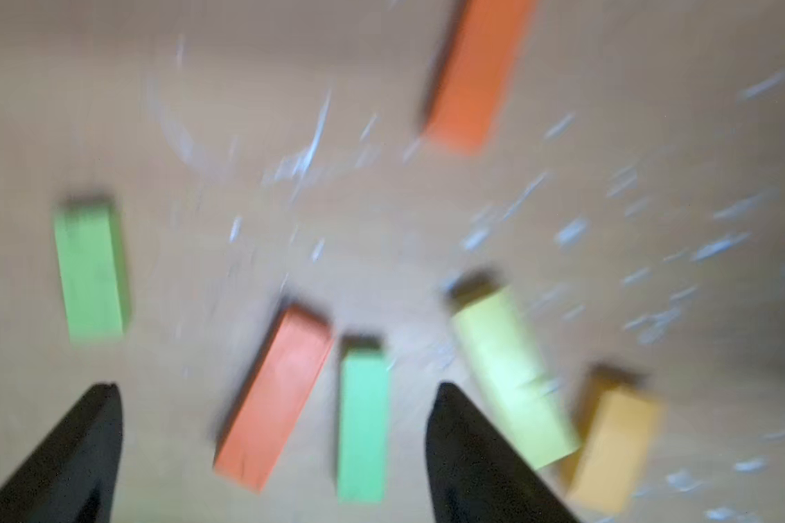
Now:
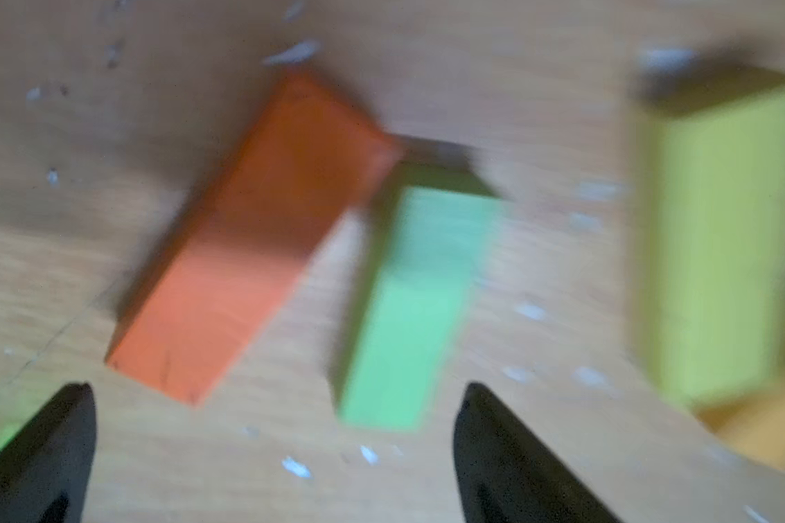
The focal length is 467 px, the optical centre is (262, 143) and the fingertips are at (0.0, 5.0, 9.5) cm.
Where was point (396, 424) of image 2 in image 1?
[370, 499]
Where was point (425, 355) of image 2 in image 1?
[376, 450]
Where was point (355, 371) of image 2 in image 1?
[341, 464]
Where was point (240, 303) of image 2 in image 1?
[276, 422]
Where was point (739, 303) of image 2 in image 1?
[527, 403]
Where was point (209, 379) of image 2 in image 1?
[266, 472]
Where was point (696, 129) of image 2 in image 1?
[459, 316]
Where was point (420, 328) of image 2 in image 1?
[370, 433]
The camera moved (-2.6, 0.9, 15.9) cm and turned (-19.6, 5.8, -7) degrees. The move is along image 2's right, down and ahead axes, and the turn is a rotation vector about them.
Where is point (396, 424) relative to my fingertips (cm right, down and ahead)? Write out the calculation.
Same point in image 1: (370, 499)
Lens distortion: small, but non-square pixels can throw off triangulation
Depth ≈ 13.7 cm
Right of the camera ≈ 3.9 cm
Down from the camera ≈ 7.7 cm
Offset = (right, down, depth) - fingertips = (3.9, 7.7, 13.7) - (0.0, 5.0, 9.5) = (3.9, 2.7, 4.2) cm
Is that point where the fingertips would close? no
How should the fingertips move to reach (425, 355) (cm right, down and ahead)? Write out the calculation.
Same point in image 1: (376, 450)
Lens distortion: small
Corrected for the turn = (376, 450) rotated by (19.6, -5.8, 7) degrees = (291, 261)
Disparity in x = 291 - 425 = -134 px
Pixels from centre = 291 - 262 = 29 px
Depth = (focal length * move right - pixels from centre * move ahead) / disparity = (467 * (-2.6) - 29 * 15.9) / (-134) = (-1214.2 - 461.1) / (-134) = -1675.3 / (-134) = 12.5 cm
Right of the camera ≈ 4.3 cm
Down from the camera ≈ 5.3 cm
Offset = (right, down, depth) - fingertips = (4.3, 5.3, 12.5) - (0.0, 5.0, 9.5) = (4.3, 0.3, 3.0) cm
Is that point where the fingertips would close? no
